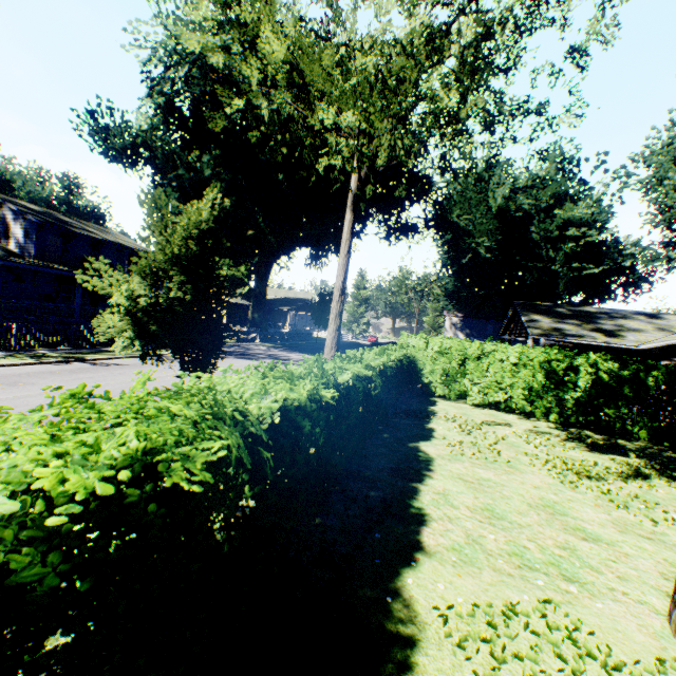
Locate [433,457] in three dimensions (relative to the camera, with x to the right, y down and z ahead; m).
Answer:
(2.34, 2.94, 8.29)

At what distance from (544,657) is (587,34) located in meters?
23.6

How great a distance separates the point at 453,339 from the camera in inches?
617

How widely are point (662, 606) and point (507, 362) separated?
10888 millimetres

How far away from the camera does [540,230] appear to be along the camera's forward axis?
3812cm

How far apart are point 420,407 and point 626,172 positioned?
22.9m

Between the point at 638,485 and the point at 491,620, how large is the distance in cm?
719

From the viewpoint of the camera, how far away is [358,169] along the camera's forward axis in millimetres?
16828

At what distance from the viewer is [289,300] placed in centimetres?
6031

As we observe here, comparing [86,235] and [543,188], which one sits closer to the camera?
[86,235]

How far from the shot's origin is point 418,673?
9.78 ft

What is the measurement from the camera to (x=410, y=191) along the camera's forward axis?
119 feet

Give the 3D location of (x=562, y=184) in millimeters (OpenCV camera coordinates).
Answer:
(24176, -16553, 36406)

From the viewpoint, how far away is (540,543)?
5.18 metres

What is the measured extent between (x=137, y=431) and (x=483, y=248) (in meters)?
42.2

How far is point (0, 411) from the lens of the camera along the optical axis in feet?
6.97

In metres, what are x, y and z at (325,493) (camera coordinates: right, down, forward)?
(-0.18, 2.32, 5.04)

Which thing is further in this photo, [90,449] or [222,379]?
[222,379]

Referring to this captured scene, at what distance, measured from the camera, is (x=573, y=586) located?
14.1 feet

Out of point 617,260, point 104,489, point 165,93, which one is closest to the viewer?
point 104,489

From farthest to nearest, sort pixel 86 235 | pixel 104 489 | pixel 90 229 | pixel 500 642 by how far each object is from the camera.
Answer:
pixel 90 229
pixel 86 235
pixel 500 642
pixel 104 489

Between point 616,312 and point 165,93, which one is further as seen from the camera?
point 165,93

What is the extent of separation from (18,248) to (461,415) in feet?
112
